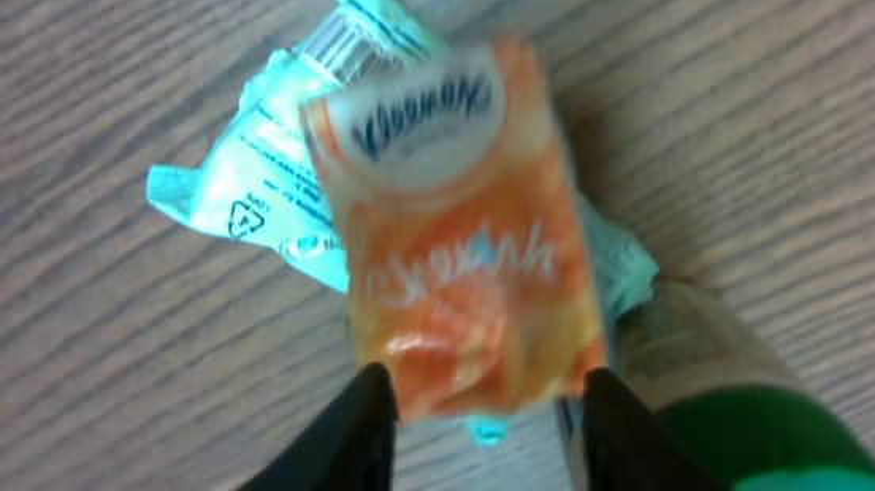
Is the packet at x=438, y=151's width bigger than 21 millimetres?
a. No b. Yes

b.

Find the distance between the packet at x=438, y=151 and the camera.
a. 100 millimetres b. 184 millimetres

a.

